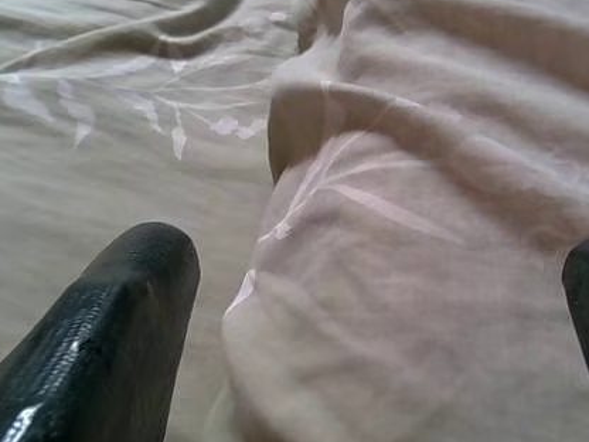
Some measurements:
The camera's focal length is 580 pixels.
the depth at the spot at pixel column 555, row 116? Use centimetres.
19.9 centimetres
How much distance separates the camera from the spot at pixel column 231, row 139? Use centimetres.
33.2 centimetres
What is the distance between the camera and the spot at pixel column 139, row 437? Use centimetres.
7.6 centimetres
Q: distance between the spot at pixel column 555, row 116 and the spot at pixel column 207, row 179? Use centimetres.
18.5 centimetres
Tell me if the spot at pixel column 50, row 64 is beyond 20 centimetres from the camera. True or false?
True
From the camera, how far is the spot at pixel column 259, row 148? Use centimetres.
32.8 centimetres
